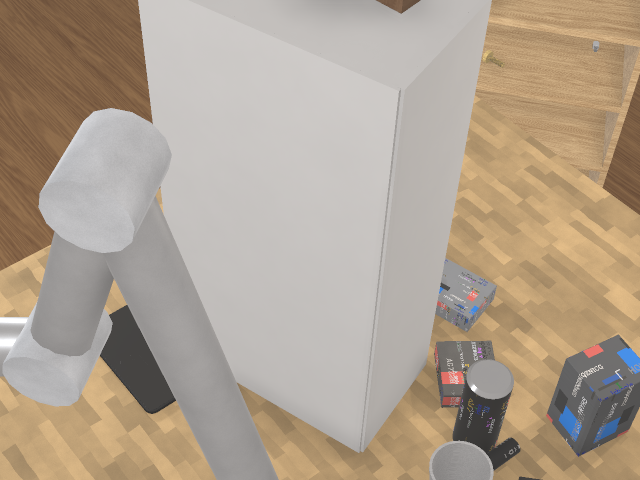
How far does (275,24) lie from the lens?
881 millimetres

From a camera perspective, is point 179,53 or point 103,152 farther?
point 179,53

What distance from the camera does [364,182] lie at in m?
0.921

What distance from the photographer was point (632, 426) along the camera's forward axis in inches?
50.27

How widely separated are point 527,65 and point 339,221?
1.471 m

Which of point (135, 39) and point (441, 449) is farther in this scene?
point (135, 39)

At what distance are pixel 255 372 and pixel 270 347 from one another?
0.072m

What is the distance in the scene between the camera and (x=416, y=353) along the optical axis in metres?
1.258

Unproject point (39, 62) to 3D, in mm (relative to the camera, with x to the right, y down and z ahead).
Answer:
(-772, -489, 2866)

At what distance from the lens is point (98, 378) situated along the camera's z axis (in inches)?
51.22

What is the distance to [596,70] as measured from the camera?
7.624ft

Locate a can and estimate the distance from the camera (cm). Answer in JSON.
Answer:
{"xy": [483, 404], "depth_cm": 115.4}

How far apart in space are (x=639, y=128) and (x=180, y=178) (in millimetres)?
1957

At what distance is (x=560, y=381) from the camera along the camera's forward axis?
122.2 centimetres

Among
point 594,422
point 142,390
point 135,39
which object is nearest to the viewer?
point 594,422

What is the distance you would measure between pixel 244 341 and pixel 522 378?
0.362m

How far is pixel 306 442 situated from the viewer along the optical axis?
4.096 feet

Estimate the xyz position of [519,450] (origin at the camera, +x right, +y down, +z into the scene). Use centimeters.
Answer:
(23.7, 25.0, 123.4)
